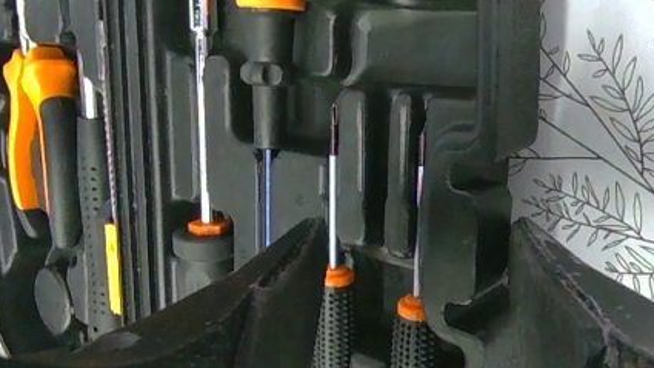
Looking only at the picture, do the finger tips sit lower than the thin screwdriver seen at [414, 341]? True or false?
False.
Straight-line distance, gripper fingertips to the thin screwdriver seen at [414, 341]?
3.3 cm.
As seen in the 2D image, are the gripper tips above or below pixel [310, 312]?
Above.
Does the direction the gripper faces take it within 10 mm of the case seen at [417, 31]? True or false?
False.
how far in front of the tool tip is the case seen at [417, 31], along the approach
4.6 cm.
